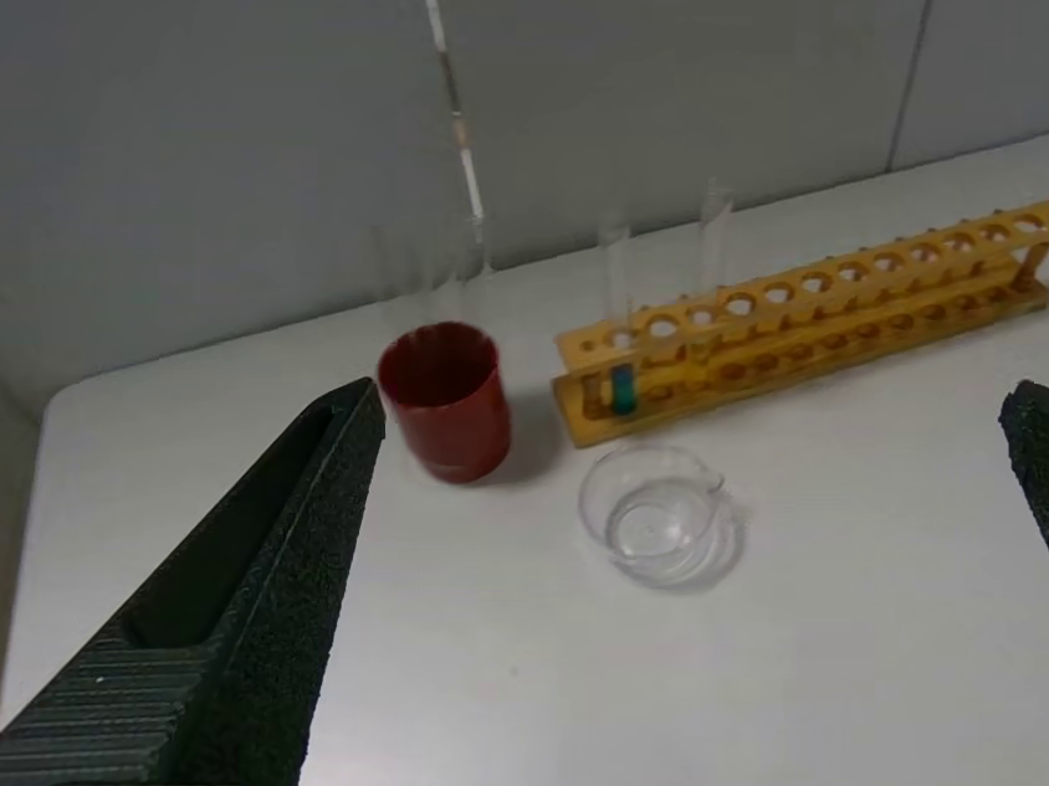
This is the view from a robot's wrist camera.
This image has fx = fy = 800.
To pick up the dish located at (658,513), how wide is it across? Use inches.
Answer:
about 3.8 inches
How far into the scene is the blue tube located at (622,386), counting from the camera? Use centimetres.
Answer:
about 57.5 centimetres
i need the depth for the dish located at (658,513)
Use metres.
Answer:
about 0.544 metres
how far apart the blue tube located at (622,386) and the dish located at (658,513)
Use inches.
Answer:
about 3.8 inches
